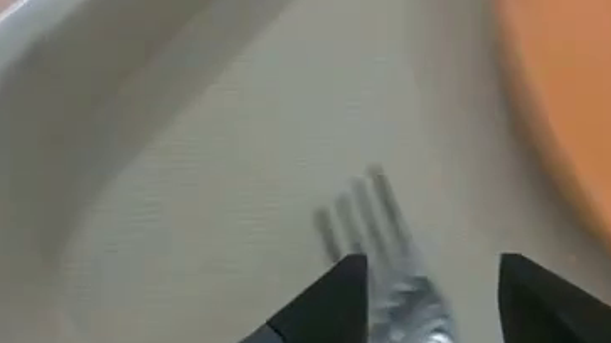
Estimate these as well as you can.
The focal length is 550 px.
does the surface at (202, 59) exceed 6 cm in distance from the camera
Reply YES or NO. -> YES
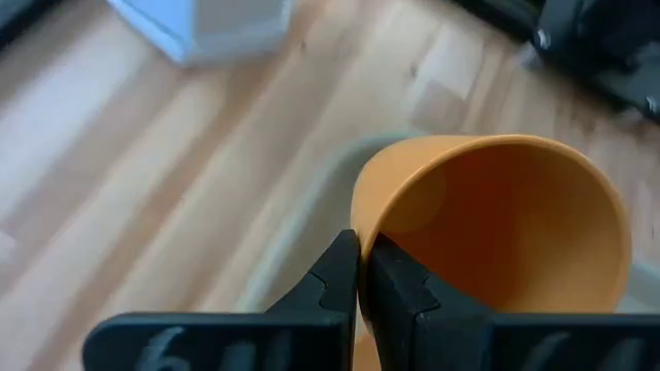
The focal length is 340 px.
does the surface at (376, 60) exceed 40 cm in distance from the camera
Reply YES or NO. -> NO
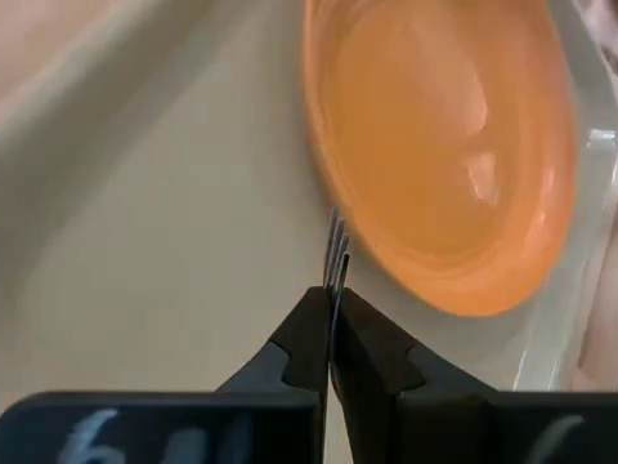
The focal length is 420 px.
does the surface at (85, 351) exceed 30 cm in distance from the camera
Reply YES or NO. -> NO
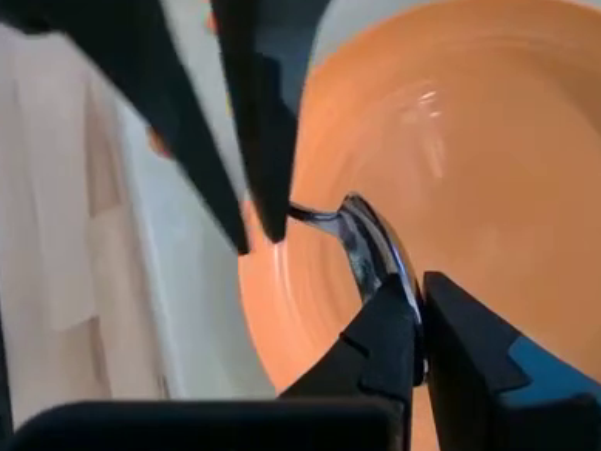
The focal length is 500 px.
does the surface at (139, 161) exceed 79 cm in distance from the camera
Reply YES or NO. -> NO
